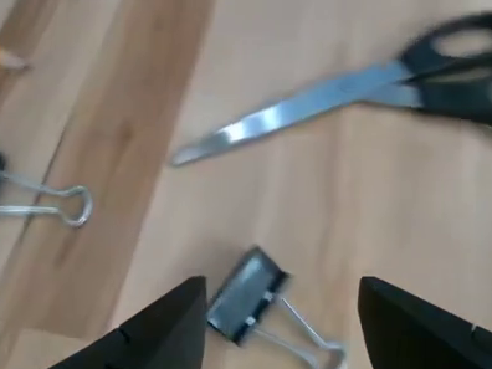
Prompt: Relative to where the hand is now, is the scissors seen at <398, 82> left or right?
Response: Right.

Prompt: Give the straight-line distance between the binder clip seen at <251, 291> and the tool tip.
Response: 44 mm.

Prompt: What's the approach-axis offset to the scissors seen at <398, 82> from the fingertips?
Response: 112 mm.

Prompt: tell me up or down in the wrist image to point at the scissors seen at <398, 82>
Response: Up.

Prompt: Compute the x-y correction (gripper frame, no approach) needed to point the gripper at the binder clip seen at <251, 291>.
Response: Left 10 mm, then down 21 mm.

